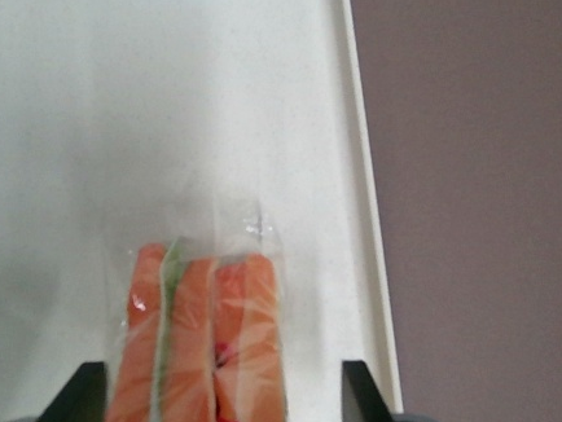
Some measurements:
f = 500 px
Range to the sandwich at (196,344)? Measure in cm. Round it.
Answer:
about 14cm
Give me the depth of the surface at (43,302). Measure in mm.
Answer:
about 193mm
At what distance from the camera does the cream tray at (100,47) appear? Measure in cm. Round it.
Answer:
about 20cm
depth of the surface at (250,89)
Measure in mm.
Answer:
about 213mm
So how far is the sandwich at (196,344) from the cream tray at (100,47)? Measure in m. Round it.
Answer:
about 0.13m
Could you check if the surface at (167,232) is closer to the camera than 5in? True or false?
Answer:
false
